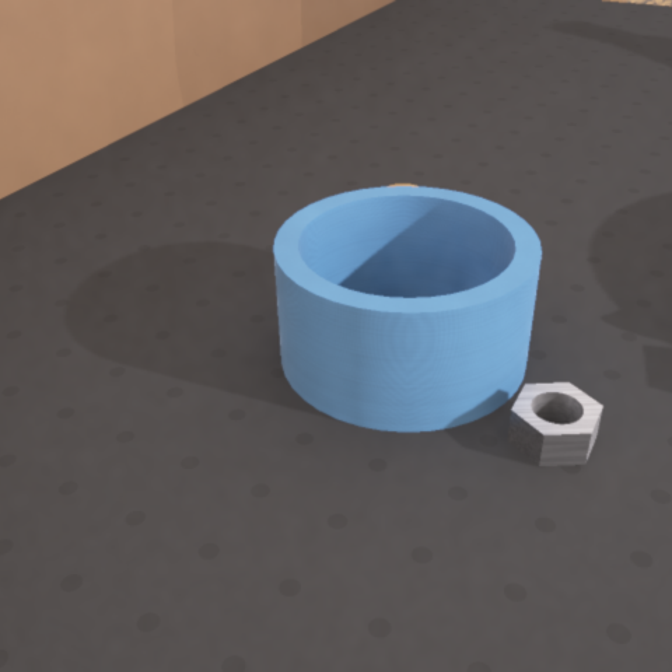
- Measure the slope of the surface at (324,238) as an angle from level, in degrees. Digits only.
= 90
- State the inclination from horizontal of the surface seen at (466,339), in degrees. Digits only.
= 90
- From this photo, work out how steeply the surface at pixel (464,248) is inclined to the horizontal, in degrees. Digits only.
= 90
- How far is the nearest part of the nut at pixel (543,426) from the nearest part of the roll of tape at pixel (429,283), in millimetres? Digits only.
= 8
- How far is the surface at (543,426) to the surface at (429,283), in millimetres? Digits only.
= 99
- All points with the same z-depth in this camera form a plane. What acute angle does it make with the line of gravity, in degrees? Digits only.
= 34
